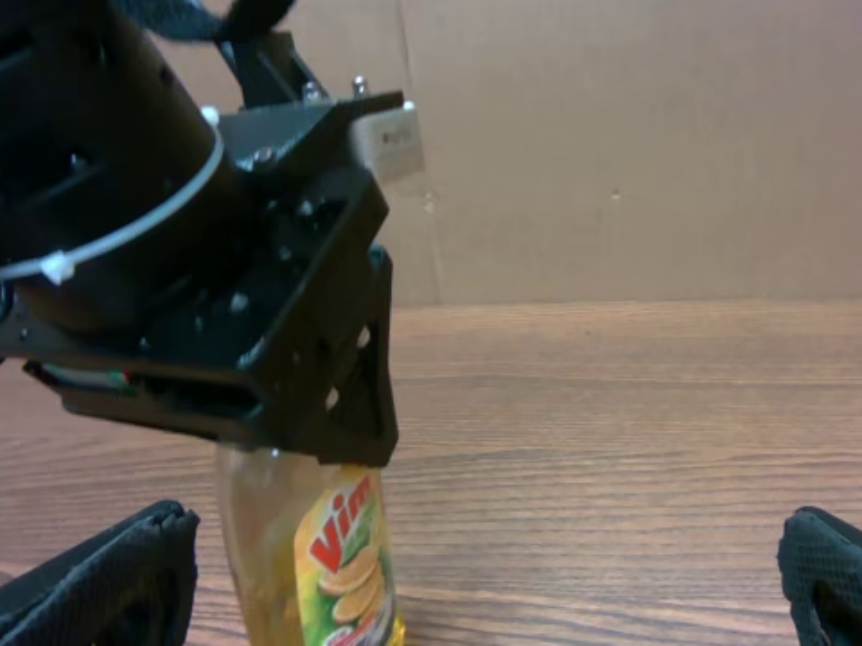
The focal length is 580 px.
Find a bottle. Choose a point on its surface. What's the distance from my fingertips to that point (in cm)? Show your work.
Where the fingertips would meet: at (501, 534), depth ≈ 9.5 cm
Bottle: at (302, 505), depth ≈ 18.4 cm
Forward = object depth - fingertip depth = 18.4 - 9.5 = 8.9 cm
Right of the fingertips ≈ -6.3 cm
Down from the fingertips ≈ 2.4 cm
Distance = √(forward² + right² + down²) = √(8.9² + (-6.3)² + 2.4²) = 11.2 cm
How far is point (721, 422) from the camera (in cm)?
42.1
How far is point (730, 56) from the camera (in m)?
0.514
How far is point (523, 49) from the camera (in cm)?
53.6
